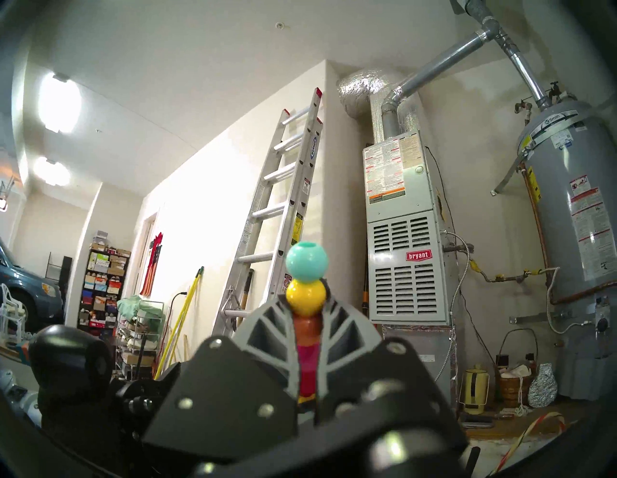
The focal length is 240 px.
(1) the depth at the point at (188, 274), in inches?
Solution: 91.8 in
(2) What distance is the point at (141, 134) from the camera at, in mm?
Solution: 2927 mm
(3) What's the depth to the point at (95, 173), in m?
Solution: 3.821 m
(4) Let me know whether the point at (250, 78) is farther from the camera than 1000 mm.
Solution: Yes
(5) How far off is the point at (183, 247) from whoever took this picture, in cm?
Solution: 259.9 cm
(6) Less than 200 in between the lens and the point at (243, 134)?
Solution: Yes
